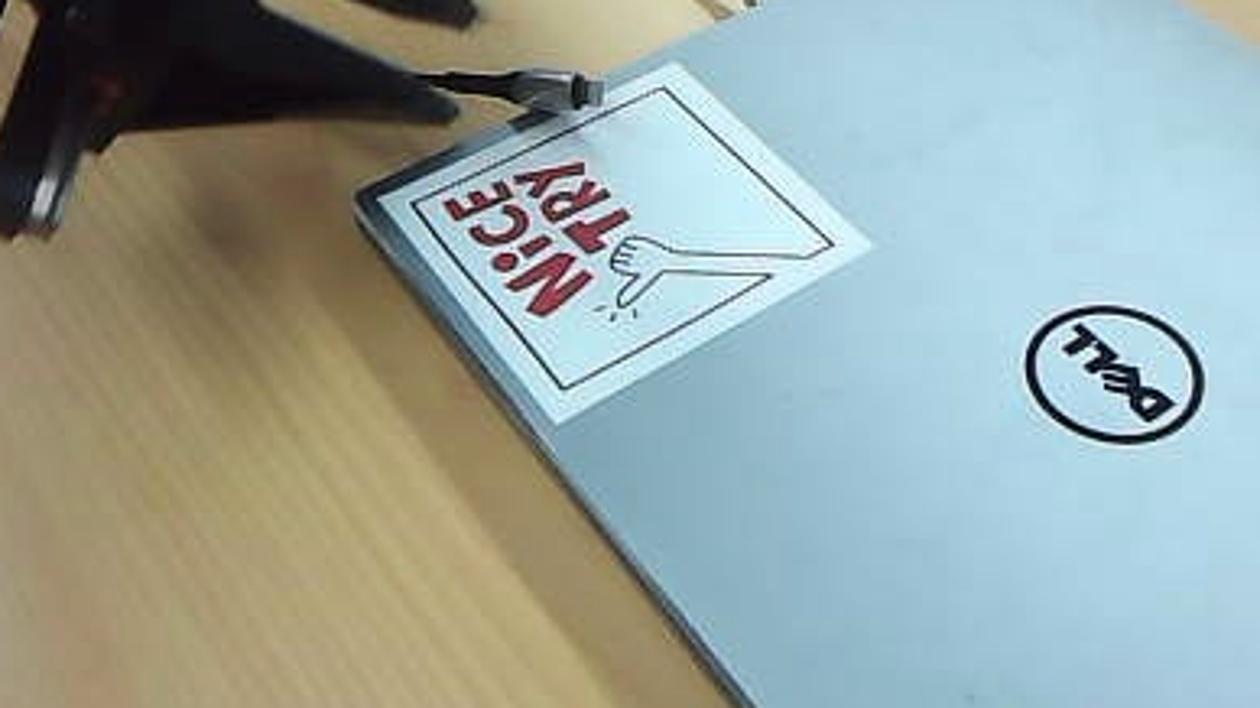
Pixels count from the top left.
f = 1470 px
Relative to the red-and-white sticker, is the silver laptop on the left or the right in the image?
=> right
Does the red-and-white sticker measure narrower than 13 centimeters?
=> yes
Direction in the image for moving the red-and-white sticker to the silver laptop? Answer up or down.
=> down
